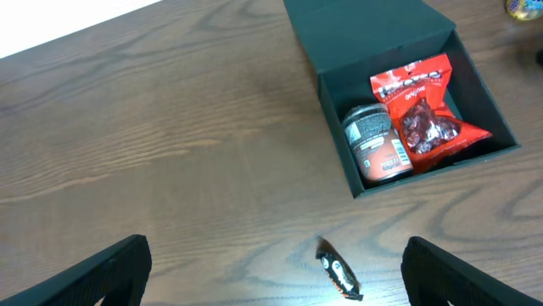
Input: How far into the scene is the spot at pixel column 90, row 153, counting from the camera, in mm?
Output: Approx. 523 mm.
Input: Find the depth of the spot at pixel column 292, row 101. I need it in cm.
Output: Approx. 47.8 cm.
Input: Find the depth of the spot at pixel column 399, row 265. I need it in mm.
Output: Approx. 391 mm.
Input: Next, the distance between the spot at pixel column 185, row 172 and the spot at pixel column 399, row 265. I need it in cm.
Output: Approx. 36.7 cm.
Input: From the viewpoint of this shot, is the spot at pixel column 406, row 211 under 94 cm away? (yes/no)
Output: Yes.
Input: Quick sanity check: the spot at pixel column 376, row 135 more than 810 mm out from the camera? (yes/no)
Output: No.
